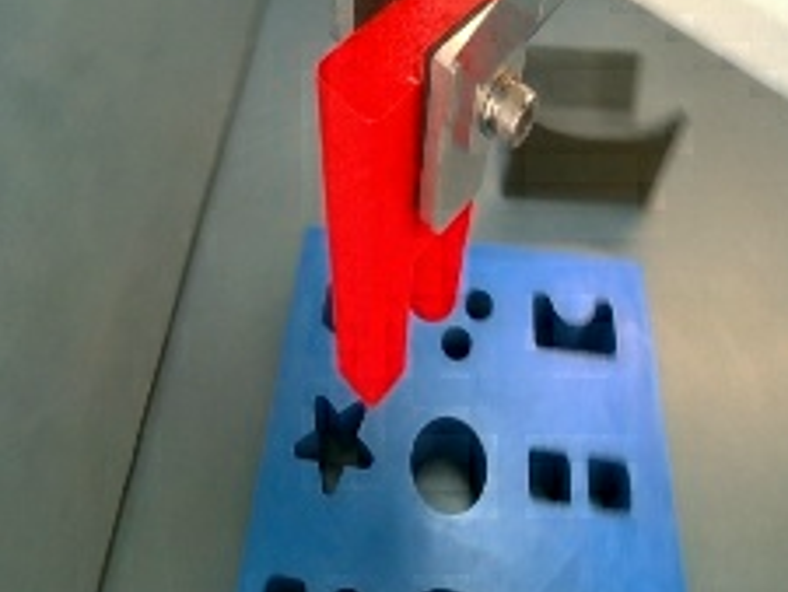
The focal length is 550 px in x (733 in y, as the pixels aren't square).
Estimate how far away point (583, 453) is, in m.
0.308
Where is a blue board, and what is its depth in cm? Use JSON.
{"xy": [499, 534], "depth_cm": 29.2}
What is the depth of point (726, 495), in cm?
34.3
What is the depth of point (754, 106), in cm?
48.7
